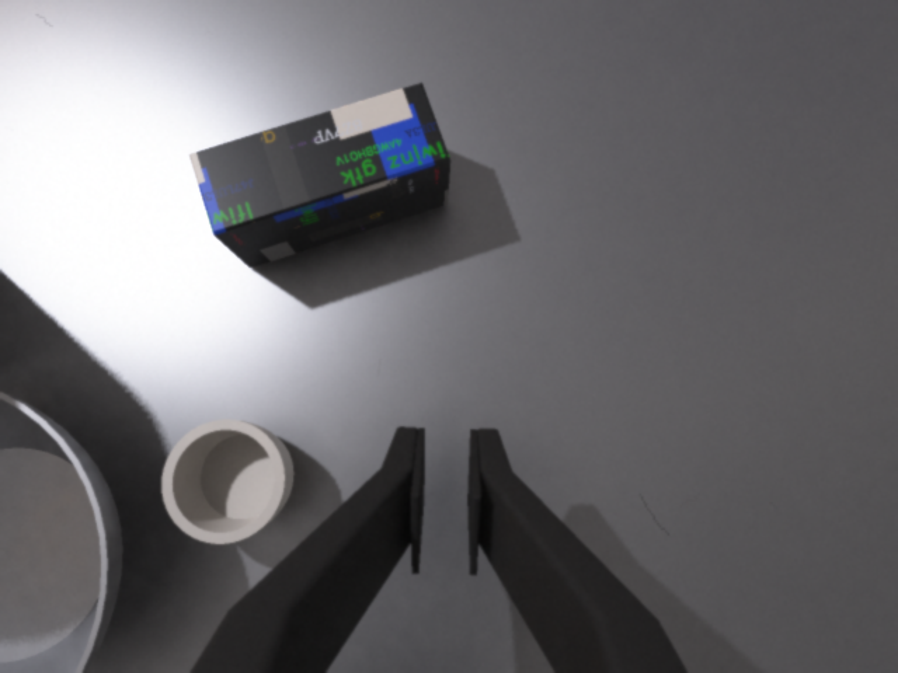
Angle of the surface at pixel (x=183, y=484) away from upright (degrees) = 3
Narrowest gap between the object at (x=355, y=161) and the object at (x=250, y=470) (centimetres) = 4.8
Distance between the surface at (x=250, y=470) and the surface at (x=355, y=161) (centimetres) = 9.4
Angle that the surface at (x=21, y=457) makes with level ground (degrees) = 0
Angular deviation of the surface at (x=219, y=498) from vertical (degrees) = 90
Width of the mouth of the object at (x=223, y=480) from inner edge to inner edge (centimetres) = 2.7
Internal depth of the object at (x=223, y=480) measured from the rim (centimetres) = 1.7
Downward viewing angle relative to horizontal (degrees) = 81
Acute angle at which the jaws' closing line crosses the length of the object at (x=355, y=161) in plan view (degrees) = 20
